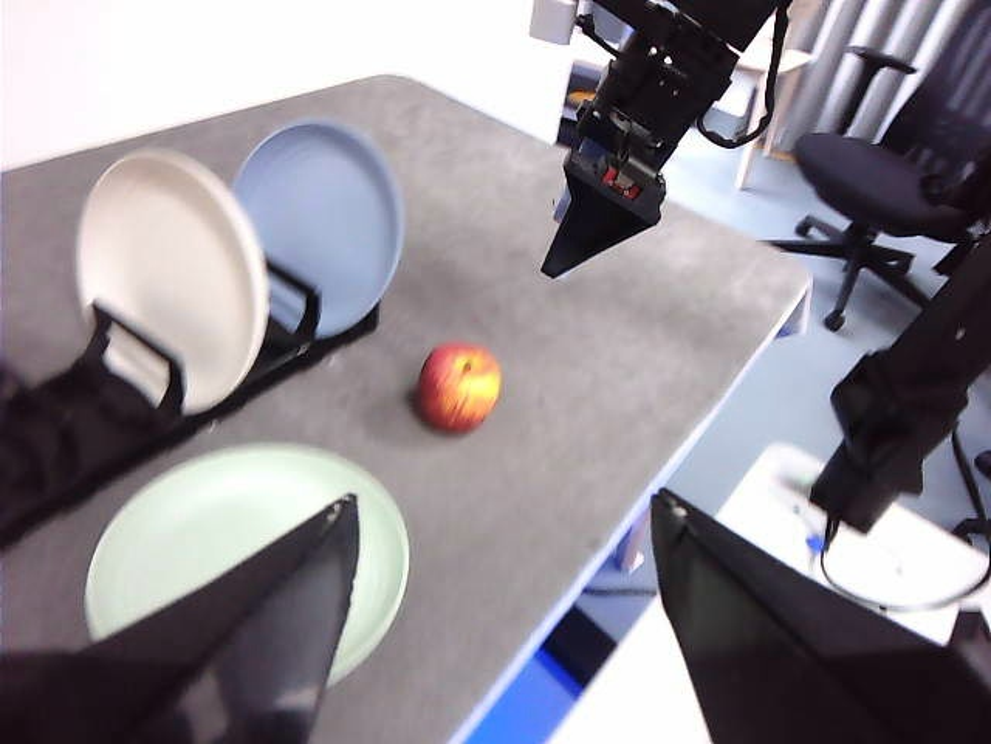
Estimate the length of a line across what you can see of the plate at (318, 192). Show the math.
Physical size ≈ 18.6 cm
Edge pixels: (286, 129), (374, 305)
Size in the image = √((374 - 286)² + (305 - 129)²) = 197 px
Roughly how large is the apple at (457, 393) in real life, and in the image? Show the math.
Physical size ≈ 7.4 cm
Edge pixels: (452, 429), (464, 345)
Size in the image = √((464 - 452)² + (429 - 345)²) = 85 px
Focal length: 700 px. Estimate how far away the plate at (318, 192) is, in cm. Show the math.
Distance from the camera = focal length · physical size / size in the image = 700 · 18.6 / 197 = 66.1 cm
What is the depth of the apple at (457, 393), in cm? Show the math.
Distance from the camera = focal length · physical size / size in the image = 700 · 7.4 / 85 = 60.9 cm
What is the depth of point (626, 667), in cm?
49.3
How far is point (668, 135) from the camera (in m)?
0.403
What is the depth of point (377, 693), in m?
0.445
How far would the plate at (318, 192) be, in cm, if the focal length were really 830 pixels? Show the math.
Distance from the camera = focal length · physical size / size in the image = 830 · 18.6 / 197 = 78.4 cm
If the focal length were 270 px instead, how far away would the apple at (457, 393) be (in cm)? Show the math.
Distance from the camera = focal length · physical size / size in the image = 270 · 7.4 / 85 = 23.5 cm
